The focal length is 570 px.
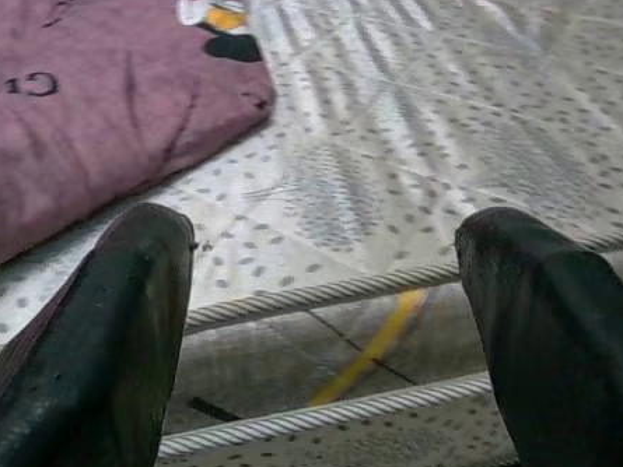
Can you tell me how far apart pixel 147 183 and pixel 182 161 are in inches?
1.13

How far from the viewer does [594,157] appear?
402 mm

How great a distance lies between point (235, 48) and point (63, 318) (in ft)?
1.50

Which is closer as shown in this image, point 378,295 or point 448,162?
point 378,295

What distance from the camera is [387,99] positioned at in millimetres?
456

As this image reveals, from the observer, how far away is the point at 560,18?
21.62 inches

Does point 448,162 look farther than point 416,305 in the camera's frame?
Yes

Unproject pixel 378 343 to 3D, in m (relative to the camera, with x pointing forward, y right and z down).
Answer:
(0.323, 0.037, 0.060)

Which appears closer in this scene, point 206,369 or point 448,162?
point 206,369

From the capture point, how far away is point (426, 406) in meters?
0.35

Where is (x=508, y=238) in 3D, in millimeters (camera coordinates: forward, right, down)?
(89, 30, 1)

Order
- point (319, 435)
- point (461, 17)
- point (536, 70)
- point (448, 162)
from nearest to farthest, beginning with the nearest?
1. point (319, 435)
2. point (448, 162)
3. point (536, 70)
4. point (461, 17)

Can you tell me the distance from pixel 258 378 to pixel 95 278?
0.847 ft

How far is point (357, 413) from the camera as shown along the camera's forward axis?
340mm

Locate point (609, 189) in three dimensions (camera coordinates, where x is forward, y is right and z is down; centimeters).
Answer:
(37.9, 19.3, -2.9)

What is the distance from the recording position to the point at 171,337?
8.9cm

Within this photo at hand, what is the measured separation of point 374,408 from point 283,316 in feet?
0.27

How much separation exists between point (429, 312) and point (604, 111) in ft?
0.78

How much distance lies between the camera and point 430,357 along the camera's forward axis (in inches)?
13.16

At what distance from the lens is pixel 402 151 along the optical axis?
408 millimetres

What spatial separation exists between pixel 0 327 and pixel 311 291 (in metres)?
0.17

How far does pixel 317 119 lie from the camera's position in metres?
0.44

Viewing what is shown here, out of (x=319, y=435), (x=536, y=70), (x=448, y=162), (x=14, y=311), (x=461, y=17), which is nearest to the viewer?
(x=14, y=311)
